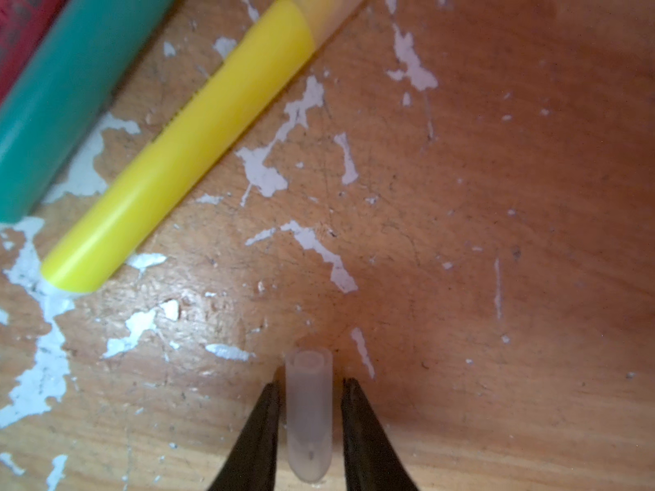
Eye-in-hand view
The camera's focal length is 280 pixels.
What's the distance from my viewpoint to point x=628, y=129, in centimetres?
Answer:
Roughly 9.5 centimetres.
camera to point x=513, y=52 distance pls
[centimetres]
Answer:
Close to 8.7 centimetres.
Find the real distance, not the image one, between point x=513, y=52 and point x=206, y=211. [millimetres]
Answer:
Around 106 millimetres, point to point.
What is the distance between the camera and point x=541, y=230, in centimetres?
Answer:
9.8 centimetres or so.
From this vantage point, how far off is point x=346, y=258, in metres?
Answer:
0.092 metres.
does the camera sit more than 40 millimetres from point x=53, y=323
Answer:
Yes
